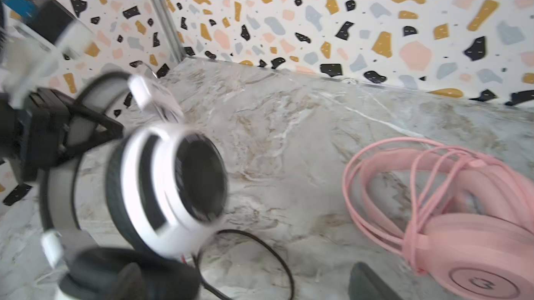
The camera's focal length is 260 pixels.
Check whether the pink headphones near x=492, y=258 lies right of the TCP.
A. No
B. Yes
B
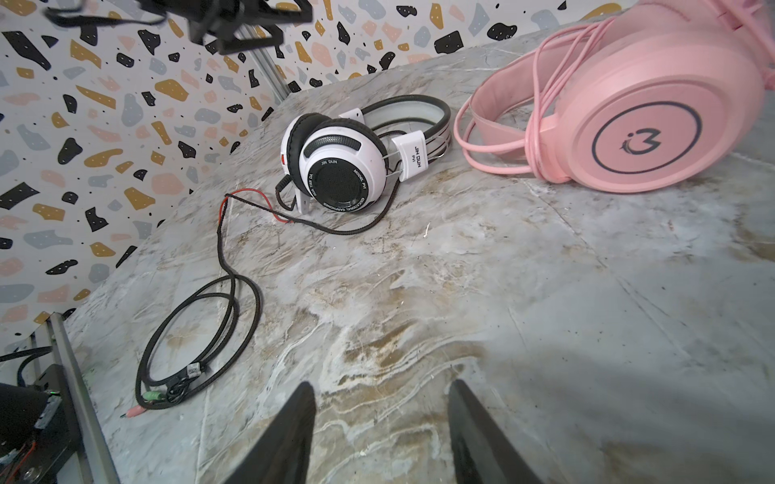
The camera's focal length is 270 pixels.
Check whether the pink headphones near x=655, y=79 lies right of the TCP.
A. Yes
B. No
A
